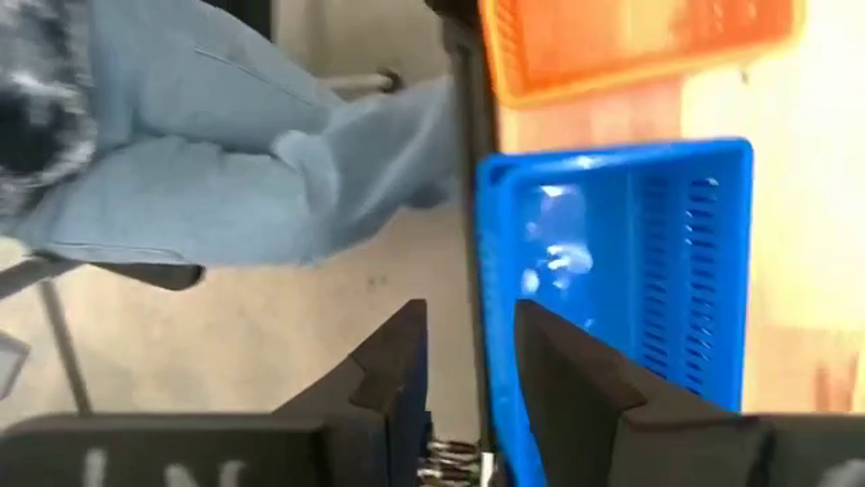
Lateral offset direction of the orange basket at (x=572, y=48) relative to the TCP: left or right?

Right.

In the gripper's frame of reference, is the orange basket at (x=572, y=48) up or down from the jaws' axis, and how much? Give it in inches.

2.9 inches up.

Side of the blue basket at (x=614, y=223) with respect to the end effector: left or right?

Right.

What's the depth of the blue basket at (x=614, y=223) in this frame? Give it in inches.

~9.6 inches.

